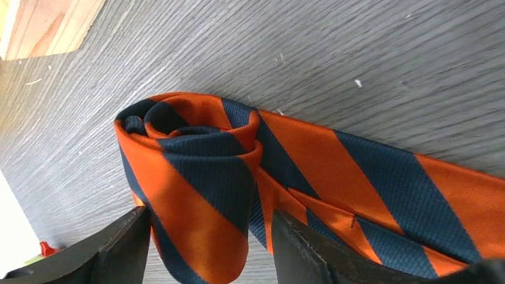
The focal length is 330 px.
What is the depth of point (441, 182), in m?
0.109
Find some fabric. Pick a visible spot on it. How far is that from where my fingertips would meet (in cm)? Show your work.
Where the fingertips would meet: at (209, 216), depth ~ 14.9 cm
Fabric: at (227, 161), depth ~ 11.5 cm
Ahead = object depth - fingertip depth = 11.5 - 14.9 = -3.4 cm
Right of the fingertips ~ 0.7 cm
Down from the fingertips ~ -2.3 cm
Total distance = sqrt(ahead**2 + right**2 + down**2) = sqrt((-3.4)**2 + 0.7**2 + (-2.3)**2) = 4.2 cm
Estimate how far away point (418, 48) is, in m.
0.102
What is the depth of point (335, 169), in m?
0.133
